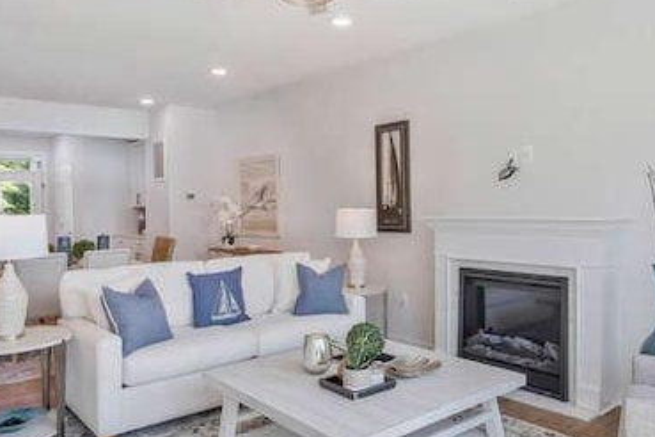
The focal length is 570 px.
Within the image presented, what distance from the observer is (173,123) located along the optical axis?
25.9 feet

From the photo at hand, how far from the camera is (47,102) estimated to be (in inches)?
300

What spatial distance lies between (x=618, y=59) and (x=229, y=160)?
5.03 meters

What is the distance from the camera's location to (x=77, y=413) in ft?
11.4

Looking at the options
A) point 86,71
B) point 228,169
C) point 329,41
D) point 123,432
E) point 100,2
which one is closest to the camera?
point 123,432

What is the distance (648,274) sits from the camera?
3.43 metres

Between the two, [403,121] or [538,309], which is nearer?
[538,309]

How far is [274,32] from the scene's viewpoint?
457cm

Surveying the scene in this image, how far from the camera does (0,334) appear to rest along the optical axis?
3188 millimetres

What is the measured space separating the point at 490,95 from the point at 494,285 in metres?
1.44

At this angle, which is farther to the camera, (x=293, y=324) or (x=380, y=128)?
(x=380, y=128)

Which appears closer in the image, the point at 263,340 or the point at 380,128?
the point at 263,340

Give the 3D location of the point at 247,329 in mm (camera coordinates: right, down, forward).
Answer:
(-520, 735, 3835)

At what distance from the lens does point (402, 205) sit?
508 cm

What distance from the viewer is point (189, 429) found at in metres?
3.38

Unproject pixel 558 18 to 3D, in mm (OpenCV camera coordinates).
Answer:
(1592, -1372, 3871)

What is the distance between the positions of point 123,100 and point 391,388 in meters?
6.17

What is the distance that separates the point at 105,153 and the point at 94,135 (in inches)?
50.1

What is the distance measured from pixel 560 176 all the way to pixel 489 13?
1.26 meters

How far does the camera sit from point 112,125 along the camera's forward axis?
8.22 meters

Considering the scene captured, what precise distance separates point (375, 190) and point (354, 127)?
2.27 ft

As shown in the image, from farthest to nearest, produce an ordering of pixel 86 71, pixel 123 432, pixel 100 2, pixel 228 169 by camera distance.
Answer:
1. pixel 228 169
2. pixel 86 71
3. pixel 100 2
4. pixel 123 432

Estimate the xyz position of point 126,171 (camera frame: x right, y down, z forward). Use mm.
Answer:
(-3244, -764, 9612)
